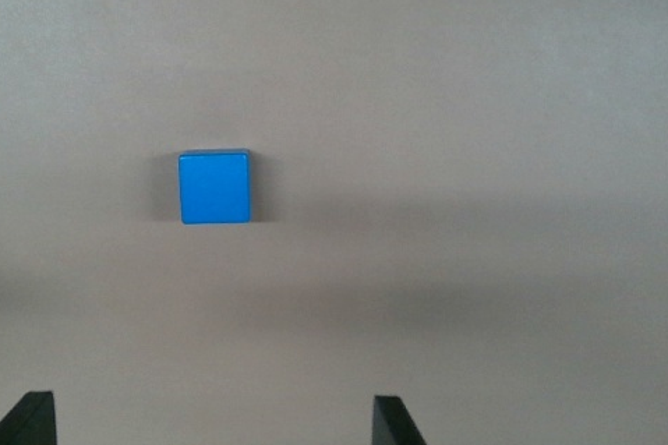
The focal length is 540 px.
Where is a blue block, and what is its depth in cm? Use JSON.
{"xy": [214, 186], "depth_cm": 38.2}
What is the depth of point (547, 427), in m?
0.483
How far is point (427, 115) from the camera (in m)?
0.423
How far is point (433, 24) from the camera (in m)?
0.409
